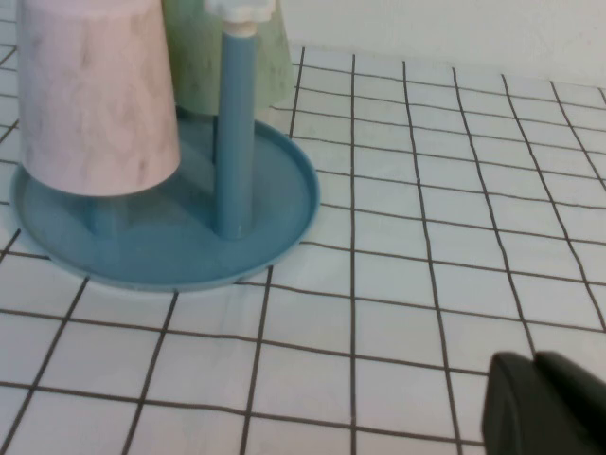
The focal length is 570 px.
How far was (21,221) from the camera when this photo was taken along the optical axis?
32.9cm

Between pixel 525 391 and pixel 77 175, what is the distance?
0.754 feet

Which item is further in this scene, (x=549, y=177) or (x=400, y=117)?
(x=400, y=117)

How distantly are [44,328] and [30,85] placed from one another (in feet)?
0.378

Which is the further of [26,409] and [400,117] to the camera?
[400,117]

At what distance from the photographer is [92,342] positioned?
0.281m

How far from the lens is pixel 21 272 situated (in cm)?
30.8

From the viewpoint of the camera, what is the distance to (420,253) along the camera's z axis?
361mm

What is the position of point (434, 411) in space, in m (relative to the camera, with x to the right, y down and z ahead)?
(0.064, 0.083, 0.278)

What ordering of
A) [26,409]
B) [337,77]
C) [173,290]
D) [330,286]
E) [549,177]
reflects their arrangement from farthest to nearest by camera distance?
[337,77] → [549,177] → [330,286] → [173,290] → [26,409]

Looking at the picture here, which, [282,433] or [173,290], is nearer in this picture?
[282,433]

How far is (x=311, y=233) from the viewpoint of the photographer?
36.0 cm

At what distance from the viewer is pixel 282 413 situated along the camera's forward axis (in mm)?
266

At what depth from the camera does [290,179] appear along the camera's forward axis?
0.392m

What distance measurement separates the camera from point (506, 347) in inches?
12.32

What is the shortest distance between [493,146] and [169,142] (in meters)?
0.287

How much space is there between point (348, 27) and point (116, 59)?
1.185 ft

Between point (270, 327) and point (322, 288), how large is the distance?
0.042 metres

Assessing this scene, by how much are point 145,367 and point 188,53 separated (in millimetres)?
169

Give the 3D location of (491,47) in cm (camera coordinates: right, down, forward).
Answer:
(18.6, -18.6, 56.3)

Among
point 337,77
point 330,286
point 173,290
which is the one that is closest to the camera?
point 173,290

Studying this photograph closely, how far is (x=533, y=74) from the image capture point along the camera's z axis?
22.75 inches

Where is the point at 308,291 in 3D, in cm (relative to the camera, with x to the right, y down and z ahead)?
(0.4, 2.9, 32.4)
